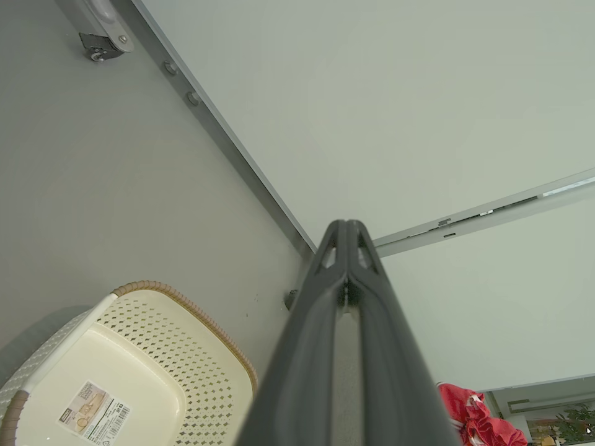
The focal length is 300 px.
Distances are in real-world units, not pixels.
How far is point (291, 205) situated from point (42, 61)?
0.629 meters

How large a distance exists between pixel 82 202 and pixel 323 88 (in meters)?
0.559

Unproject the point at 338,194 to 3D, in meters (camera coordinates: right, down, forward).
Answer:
(0.124, -0.086, 0.893)

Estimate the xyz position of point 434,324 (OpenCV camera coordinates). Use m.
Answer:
(0.537, 0.398, 1.100)

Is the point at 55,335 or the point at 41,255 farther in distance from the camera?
the point at 41,255

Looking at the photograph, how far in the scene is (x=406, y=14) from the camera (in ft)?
2.042

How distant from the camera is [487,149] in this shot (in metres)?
0.727

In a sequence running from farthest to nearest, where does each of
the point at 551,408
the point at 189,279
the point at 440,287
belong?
1. the point at 551,408
2. the point at 440,287
3. the point at 189,279

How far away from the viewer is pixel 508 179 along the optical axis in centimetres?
75.5

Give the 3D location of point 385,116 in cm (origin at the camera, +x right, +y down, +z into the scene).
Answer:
(22.2, -27.1, 74.6)

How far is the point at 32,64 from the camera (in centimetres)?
59.2

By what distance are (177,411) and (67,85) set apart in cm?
66.2

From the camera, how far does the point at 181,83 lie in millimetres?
824

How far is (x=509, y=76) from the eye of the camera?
2.066ft

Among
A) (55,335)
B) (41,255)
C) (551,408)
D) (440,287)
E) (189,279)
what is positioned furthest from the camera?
(551,408)

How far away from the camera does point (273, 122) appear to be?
0.820 metres

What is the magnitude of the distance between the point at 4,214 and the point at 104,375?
282mm

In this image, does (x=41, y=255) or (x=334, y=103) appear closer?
(x=41, y=255)

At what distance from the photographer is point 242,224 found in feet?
3.082

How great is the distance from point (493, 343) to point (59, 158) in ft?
4.758

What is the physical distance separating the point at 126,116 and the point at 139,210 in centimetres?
23.1

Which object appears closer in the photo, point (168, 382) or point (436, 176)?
point (168, 382)

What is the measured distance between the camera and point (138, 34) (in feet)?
2.551
